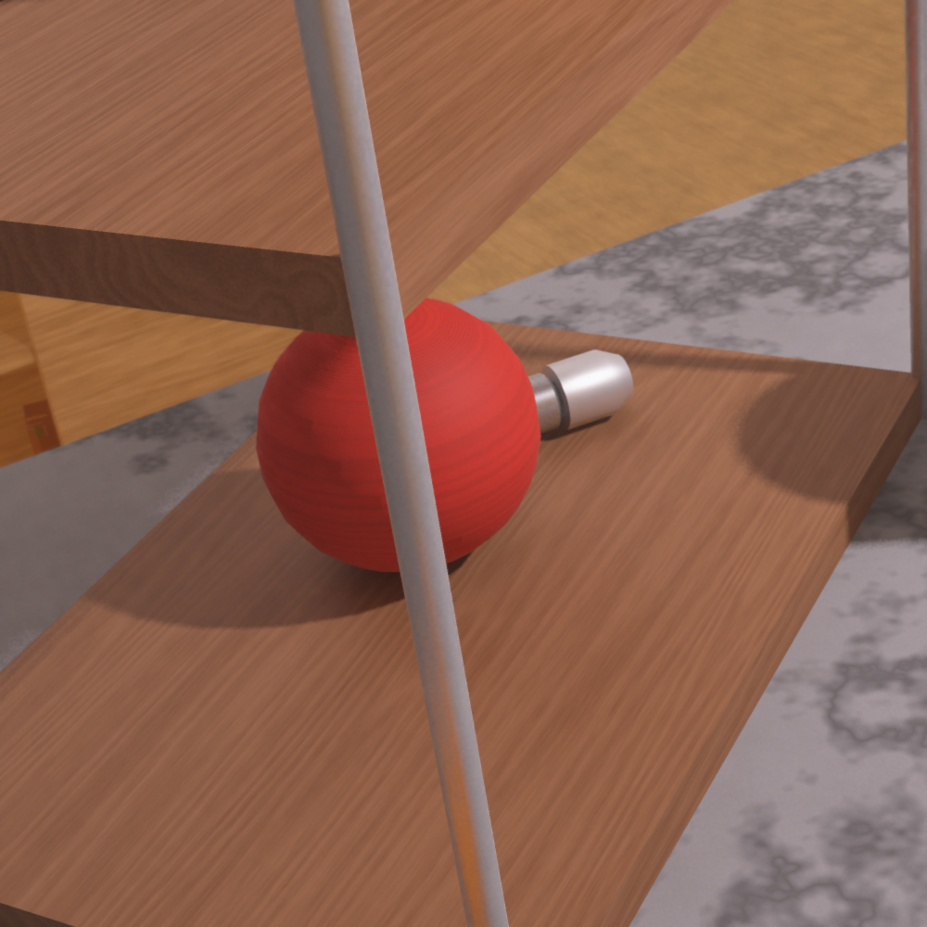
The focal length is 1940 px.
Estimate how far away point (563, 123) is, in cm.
36.4
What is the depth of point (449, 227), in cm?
33.0
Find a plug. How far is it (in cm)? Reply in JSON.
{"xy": [581, 389], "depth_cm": 61.0}
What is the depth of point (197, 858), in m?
0.474
